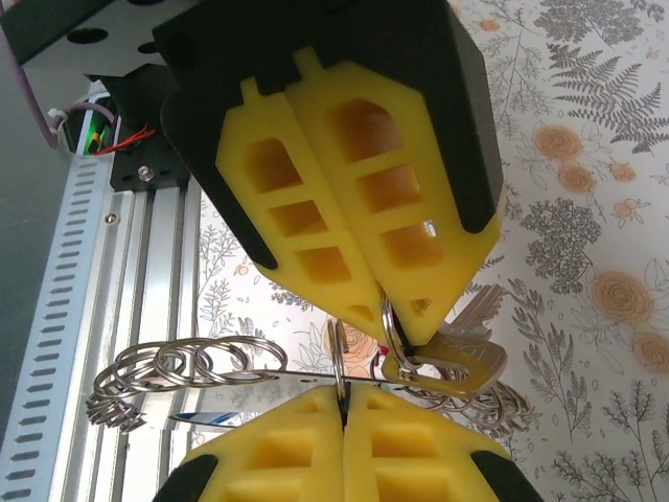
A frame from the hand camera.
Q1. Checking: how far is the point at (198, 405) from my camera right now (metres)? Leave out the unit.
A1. 0.12

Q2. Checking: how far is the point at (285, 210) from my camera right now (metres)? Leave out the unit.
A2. 0.08

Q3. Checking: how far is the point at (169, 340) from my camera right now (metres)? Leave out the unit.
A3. 0.30

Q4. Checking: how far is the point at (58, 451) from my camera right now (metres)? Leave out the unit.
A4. 0.27

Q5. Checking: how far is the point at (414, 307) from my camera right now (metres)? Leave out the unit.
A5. 0.09

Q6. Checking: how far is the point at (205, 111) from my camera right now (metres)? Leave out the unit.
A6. 0.07

